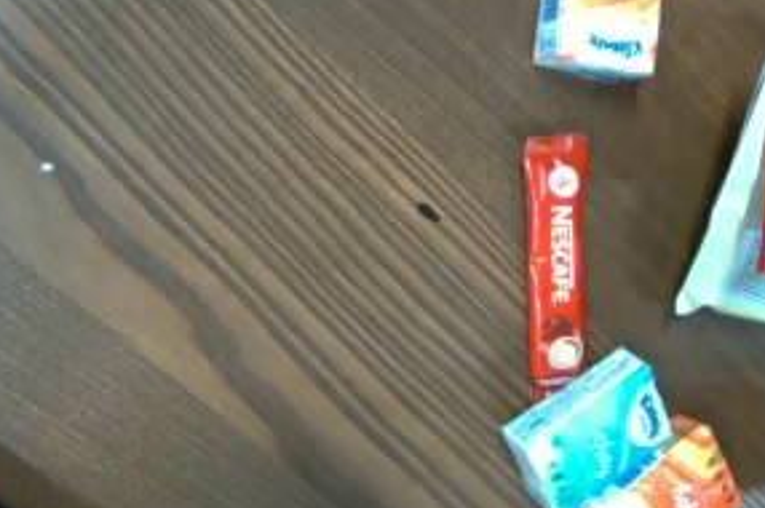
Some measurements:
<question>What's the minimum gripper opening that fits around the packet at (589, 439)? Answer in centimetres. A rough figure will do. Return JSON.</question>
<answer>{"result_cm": 8}</answer>
